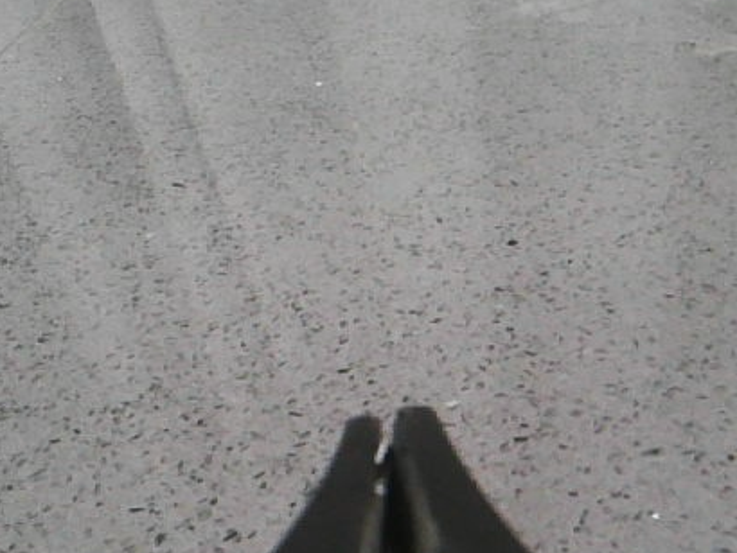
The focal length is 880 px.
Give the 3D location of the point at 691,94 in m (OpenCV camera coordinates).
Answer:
(0.127, -0.072, 0.344)

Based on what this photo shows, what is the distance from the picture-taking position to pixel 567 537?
0.180m

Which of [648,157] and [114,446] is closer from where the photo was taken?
[114,446]

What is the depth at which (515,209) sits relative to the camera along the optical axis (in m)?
0.286

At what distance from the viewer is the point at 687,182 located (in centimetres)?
28.8

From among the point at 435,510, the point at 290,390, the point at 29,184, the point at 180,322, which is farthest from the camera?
the point at 29,184

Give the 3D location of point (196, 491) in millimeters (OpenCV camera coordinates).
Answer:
(-38, 48, 201)

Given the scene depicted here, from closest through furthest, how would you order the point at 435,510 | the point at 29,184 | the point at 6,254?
the point at 435,510, the point at 6,254, the point at 29,184

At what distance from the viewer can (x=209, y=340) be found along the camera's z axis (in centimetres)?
24.6

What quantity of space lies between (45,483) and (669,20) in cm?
34.2

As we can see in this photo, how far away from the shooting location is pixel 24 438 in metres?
0.221

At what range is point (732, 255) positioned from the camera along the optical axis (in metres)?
0.253

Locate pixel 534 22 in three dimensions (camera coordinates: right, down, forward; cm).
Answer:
(8.2, -12.5, 42.8)

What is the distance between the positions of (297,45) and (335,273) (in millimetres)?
205

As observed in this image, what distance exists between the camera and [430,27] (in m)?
0.438

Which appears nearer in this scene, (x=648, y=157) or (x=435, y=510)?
(x=435, y=510)

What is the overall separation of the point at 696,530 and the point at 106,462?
13.1 cm

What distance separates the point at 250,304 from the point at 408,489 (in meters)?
0.171

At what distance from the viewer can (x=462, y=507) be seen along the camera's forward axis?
88 millimetres

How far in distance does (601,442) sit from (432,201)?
0.118m

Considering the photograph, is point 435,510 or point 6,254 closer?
point 435,510

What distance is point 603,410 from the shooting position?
20.8 centimetres

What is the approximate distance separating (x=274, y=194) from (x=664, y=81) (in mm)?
168
